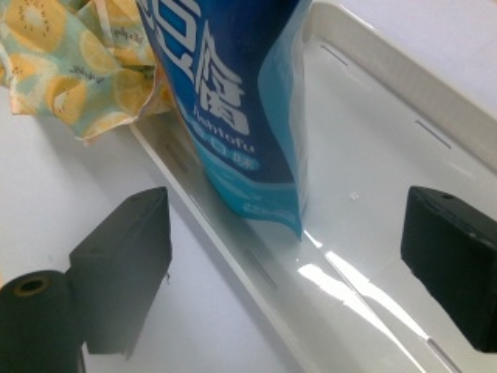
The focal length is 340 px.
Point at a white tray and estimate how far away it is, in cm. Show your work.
Pixel: (401, 135)
Opposite edges: (275, 327), (444, 85)
Apparent size = √((444 - 275)² + (327 - 85)²) = 295 px
Actual size ≈ 21.4 cm
Distance = focal length × actual size / apparent size = 340 × 21.4 / 295 = 24.7 cm
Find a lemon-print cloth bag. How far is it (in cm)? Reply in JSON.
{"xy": [64, 50], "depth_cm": 23.6}
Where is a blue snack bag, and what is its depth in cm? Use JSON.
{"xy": [227, 44], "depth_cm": 11.9}
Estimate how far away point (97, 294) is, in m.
0.067
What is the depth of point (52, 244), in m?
0.262
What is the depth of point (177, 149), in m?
0.286
